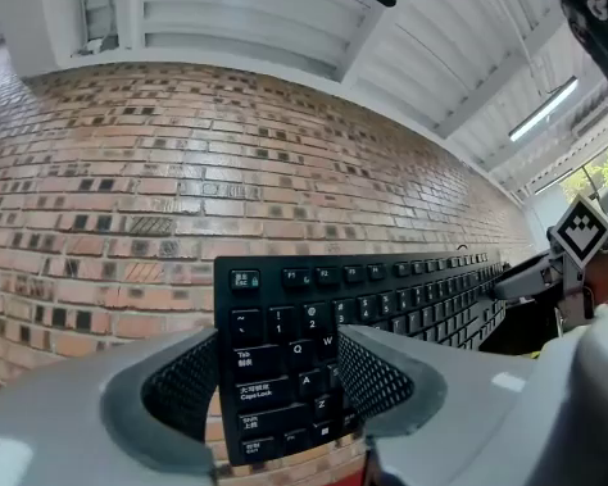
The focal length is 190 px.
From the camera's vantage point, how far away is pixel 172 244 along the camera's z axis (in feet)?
1.341

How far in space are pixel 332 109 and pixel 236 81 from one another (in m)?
0.549

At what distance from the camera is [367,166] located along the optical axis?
2.852 ft

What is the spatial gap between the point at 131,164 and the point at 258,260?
24.74 inches

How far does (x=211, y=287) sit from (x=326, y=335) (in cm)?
39.1

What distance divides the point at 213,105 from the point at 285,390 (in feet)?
2.977

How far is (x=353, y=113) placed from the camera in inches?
41.93

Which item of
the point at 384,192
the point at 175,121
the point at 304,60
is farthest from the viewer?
the point at 304,60

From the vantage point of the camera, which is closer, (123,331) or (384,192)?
(123,331)

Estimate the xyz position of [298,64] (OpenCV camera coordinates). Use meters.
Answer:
(-0.010, -1.401, 1.189)

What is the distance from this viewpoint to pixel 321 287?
0.106 meters

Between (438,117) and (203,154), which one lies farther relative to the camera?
(438,117)

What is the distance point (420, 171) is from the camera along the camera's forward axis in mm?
1126

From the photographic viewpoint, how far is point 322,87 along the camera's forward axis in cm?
106.6

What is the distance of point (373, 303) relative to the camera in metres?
0.116

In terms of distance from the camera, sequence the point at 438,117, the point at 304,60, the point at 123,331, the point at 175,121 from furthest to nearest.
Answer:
the point at 438,117 → the point at 304,60 → the point at 175,121 → the point at 123,331

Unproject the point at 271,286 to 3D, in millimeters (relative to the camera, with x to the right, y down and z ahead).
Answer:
(-16, 22, 97)

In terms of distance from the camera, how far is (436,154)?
1.457m

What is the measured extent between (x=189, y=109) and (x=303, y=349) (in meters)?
0.865

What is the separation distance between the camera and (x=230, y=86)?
0.720m

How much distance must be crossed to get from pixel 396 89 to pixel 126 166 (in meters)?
2.169

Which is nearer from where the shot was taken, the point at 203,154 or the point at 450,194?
the point at 203,154

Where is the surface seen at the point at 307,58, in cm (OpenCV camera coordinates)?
(6.2, -142.7, 114.8)
